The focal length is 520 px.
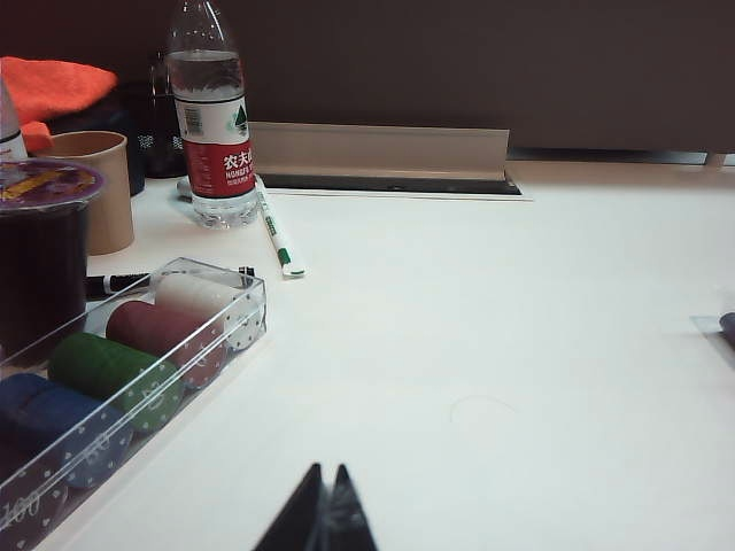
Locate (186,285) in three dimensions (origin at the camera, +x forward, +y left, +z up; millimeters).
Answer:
(354, 129, -6)

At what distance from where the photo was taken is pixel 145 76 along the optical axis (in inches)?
26.89

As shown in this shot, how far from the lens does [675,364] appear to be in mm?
362

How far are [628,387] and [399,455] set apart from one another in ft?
0.532

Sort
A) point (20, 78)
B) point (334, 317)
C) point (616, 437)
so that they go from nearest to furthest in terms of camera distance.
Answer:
point (616, 437), point (334, 317), point (20, 78)

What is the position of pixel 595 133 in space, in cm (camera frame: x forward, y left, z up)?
(72.7, -30.3, 19.9)

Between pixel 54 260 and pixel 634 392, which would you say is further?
pixel 634 392

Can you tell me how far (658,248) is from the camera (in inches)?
20.48

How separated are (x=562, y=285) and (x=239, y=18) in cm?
49.7

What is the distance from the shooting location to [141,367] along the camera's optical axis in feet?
0.919

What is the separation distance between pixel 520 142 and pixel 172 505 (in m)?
0.639

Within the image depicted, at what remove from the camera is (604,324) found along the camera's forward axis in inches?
15.76

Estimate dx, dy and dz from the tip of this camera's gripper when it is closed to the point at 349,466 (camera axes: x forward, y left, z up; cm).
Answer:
(18.1, 0.5, -6.2)

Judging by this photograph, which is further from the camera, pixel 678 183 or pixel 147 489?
pixel 678 183

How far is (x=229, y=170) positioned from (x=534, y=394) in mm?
337

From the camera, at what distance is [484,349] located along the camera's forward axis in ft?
1.204

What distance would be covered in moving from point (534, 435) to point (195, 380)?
201 mm

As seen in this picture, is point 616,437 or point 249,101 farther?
point 249,101

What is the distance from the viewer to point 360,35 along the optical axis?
2.135 feet

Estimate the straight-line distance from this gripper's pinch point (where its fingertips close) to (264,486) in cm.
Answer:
18.8

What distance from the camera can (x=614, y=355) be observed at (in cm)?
36.7

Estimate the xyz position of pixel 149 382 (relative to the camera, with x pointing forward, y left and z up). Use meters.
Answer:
(0.277, 0.120, -0.056)

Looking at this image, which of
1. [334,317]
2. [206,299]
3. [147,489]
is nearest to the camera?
[147,489]

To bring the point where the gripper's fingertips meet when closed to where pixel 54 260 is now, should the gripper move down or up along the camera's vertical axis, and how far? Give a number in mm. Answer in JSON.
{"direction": "up", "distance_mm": 48}

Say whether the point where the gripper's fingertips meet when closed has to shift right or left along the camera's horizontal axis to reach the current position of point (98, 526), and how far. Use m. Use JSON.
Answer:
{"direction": "left", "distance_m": 0.119}

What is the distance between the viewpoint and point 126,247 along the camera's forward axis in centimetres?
48.0

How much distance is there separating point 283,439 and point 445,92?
54.0 centimetres
